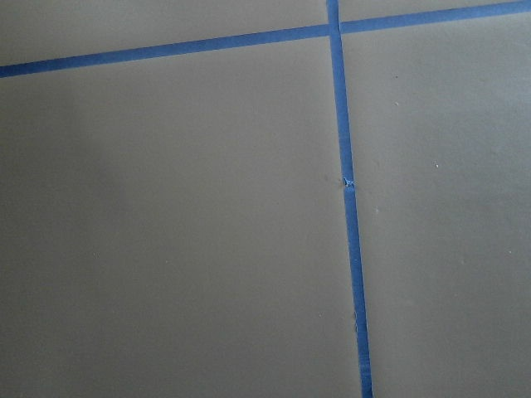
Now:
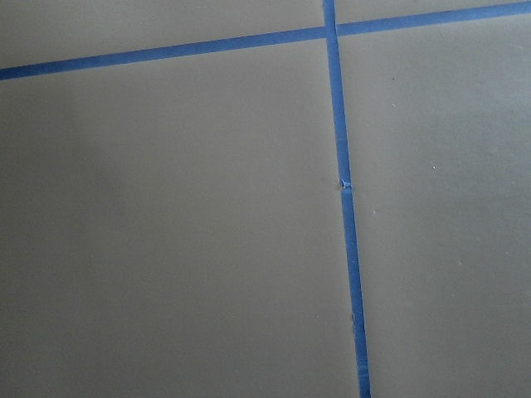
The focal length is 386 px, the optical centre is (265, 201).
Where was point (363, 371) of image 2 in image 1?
[365, 369]
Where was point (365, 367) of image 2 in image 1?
[367, 366]
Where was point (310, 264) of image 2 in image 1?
[313, 262]
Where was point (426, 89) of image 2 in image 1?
[430, 88]
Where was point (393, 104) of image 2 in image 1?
[396, 103]
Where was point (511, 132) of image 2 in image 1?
[515, 130]
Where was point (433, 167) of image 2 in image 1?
[436, 166]
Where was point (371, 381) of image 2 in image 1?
[373, 379]
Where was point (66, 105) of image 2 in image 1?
[69, 103]
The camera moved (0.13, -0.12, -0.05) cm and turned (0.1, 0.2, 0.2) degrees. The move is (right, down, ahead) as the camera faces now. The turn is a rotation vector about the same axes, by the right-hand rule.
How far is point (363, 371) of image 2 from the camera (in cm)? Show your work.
Same point in image 1: (365, 369)
Lens distortion: small
Corrected for the turn = (365, 369) rotated by (-0.1, -0.2, -0.2) degrees = (364, 369)
Shift in y = 369 - 371 = -2 px, too small to triangulate
Estimated depth ≈ 35.5 cm
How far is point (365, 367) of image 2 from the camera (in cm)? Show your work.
Same point in image 1: (367, 366)
Lens distortion: small
Corrected for the turn = (367, 366) rotated by (-0.1, -0.2, -0.2) degrees = (366, 366)
Shift in x = 366 - 365 = 1 px, too small to triangulate
Estimated depth ≈ 35.5 cm
